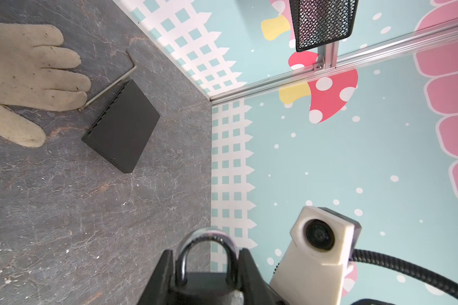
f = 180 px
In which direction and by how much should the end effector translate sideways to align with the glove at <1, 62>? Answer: Left by 25.3 cm.
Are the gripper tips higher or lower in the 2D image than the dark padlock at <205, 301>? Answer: Higher.
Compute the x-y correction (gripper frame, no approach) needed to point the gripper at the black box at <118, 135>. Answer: Left by 15.6 cm and down by 3.2 cm.
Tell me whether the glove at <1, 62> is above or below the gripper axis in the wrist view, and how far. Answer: Up by 8.4 cm.
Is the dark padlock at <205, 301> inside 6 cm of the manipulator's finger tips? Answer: Yes.
